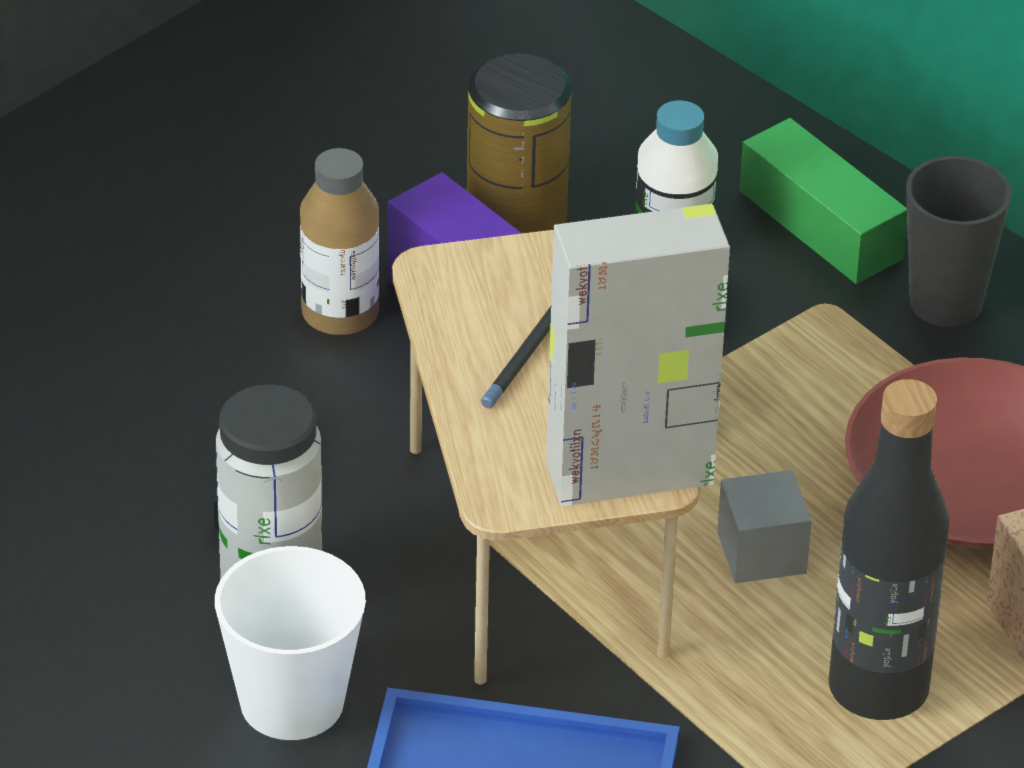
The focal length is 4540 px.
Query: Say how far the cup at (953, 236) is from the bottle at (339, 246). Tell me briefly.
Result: Best guess: 0.39 meters.
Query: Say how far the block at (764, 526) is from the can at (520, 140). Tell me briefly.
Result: Best guess: 0.33 meters.
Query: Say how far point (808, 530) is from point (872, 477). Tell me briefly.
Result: Best guess: 0.17 meters.
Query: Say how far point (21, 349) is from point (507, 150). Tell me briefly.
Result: Best guess: 0.33 meters.
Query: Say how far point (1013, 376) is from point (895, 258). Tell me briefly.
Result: Best guess: 0.16 meters.
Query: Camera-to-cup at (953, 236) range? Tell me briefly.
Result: I'd say 2.86 meters.
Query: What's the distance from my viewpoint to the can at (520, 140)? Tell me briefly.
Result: 2.89 meters or so.
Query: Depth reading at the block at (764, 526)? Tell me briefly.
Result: Roughly 2.72 meters from the viewpoint.
